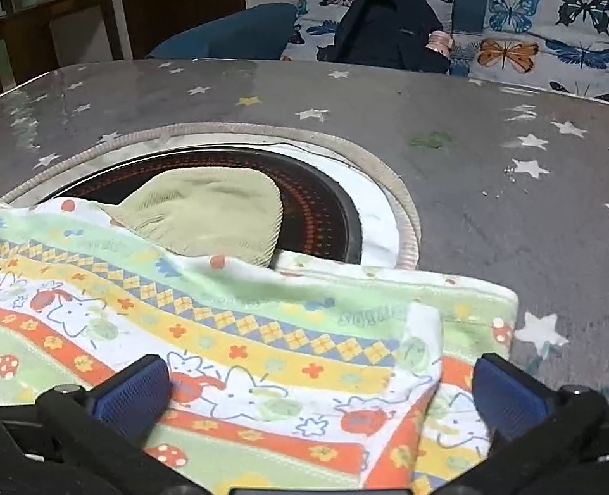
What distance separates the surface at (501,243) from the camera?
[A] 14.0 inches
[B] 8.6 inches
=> B
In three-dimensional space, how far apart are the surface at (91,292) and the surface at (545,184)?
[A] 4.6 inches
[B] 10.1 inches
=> B
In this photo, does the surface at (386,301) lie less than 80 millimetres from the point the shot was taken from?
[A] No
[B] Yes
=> A
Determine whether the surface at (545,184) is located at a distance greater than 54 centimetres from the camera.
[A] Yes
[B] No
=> B
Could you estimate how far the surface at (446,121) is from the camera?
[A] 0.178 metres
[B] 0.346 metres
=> B
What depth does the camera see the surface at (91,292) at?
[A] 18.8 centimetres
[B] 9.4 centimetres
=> A
